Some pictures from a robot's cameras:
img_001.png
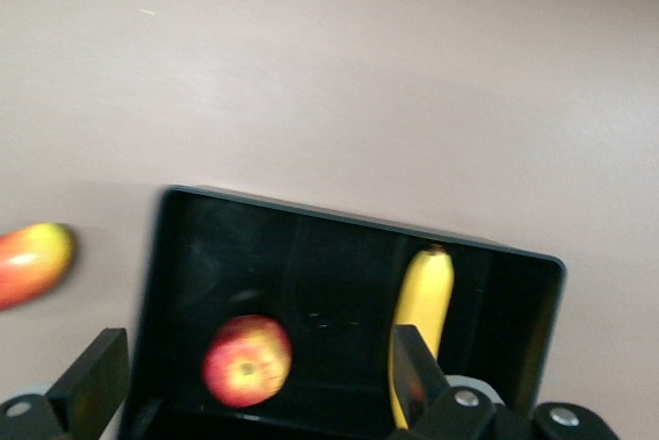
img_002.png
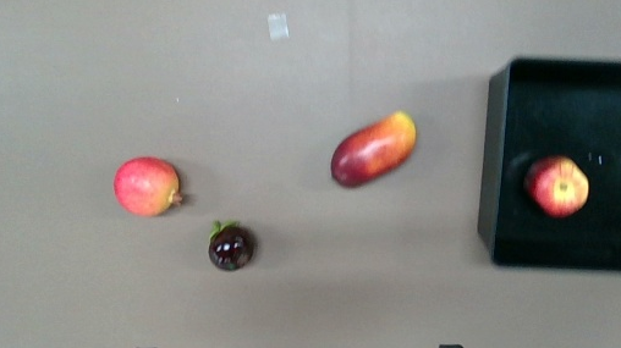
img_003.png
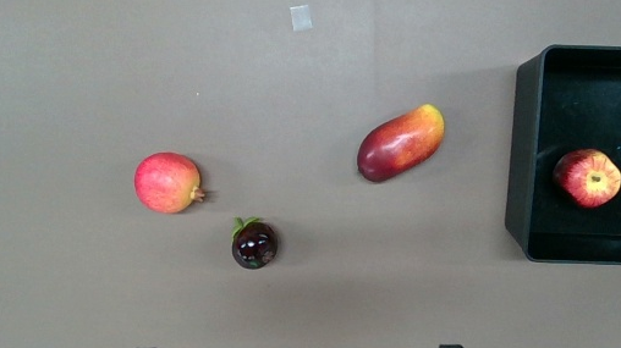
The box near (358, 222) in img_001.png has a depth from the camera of 14.5 inches.
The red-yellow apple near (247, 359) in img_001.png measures 2.8 inches across.
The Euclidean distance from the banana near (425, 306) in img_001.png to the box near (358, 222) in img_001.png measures 4.1 inches.
